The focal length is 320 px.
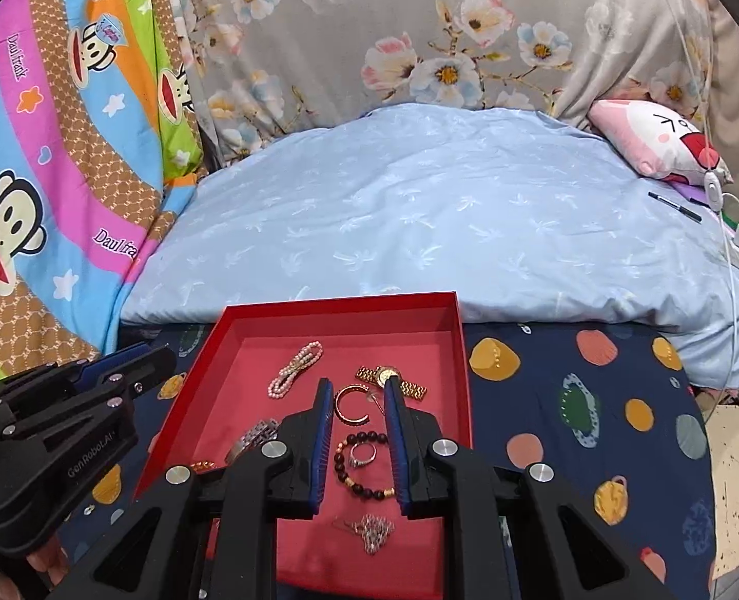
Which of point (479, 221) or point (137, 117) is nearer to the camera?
point (479, 221)

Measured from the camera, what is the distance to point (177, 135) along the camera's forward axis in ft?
2.34

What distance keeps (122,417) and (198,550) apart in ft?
0.19

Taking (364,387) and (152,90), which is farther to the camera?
(152,90)

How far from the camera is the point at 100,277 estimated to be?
0.41m

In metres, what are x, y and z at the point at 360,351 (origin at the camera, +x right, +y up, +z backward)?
(-0.009, -0.050, -0.305)

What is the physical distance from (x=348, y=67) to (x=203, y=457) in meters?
1.01

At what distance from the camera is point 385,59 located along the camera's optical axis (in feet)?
2.43

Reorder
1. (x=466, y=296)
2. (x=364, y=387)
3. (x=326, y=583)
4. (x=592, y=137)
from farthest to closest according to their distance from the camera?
(x=592, y=137), (x=466, y=296), (x=364, y=387), (x=326, y=583)

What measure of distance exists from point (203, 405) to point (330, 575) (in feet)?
0.64

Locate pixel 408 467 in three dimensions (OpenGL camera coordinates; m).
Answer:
(0.010, -0.042, -0.071)

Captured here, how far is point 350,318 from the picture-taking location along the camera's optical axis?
0.31 metres

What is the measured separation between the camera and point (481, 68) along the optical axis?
27.92 inches

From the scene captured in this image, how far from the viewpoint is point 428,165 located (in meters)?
0.58

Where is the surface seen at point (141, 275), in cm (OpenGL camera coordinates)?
(-39.6, 4.6, -45.0)

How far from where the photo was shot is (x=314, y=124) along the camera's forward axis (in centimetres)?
94.3

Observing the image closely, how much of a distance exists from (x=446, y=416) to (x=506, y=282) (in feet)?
0.48

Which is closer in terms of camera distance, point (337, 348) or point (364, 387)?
point (364, 387)

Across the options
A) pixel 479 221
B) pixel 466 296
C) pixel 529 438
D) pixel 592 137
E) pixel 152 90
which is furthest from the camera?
pixel 592 137

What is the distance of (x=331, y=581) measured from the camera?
5.85 inches

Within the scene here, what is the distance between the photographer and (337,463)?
0.22 metres

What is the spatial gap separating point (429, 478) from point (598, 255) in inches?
14.49

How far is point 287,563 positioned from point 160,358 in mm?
164
